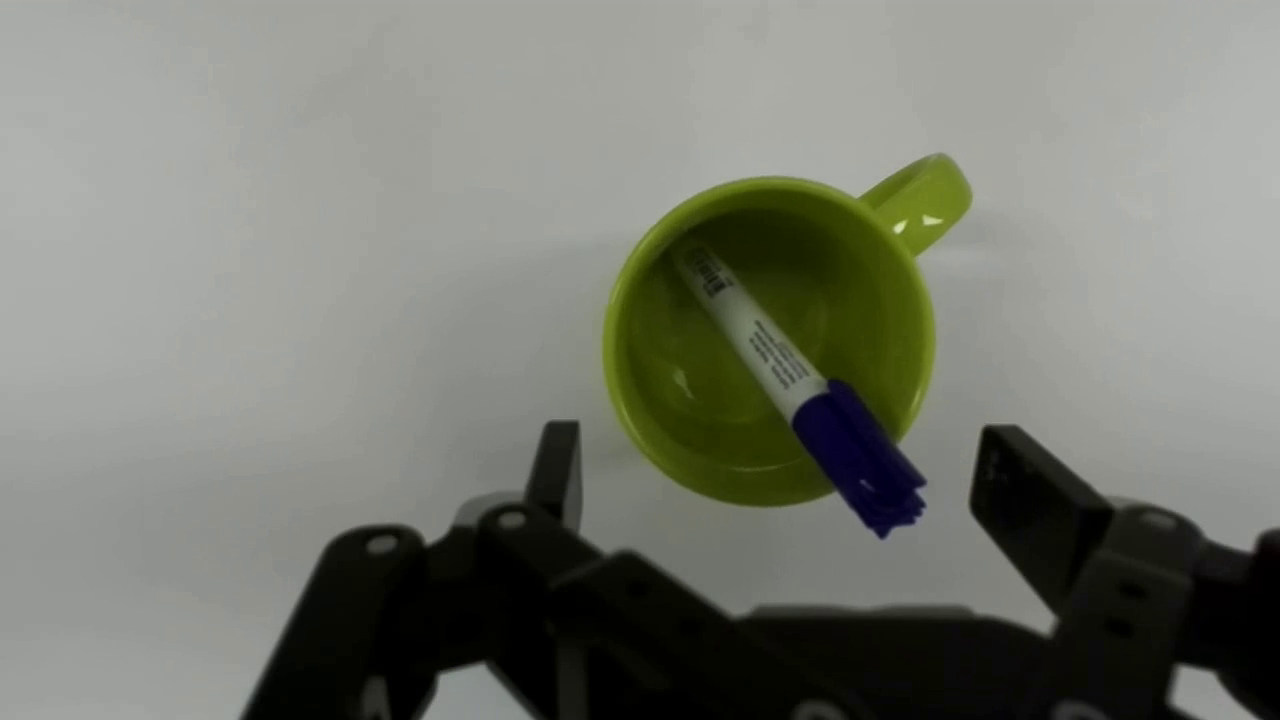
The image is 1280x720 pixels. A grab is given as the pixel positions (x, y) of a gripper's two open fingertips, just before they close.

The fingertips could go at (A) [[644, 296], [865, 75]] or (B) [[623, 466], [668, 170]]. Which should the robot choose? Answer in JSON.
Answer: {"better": "B", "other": "finger_hits_object"}

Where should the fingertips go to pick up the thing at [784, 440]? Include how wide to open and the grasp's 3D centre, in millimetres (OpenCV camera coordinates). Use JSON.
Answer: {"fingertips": [[588, 394], [787, 165]], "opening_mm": 90, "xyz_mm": [13, -24, 219]}

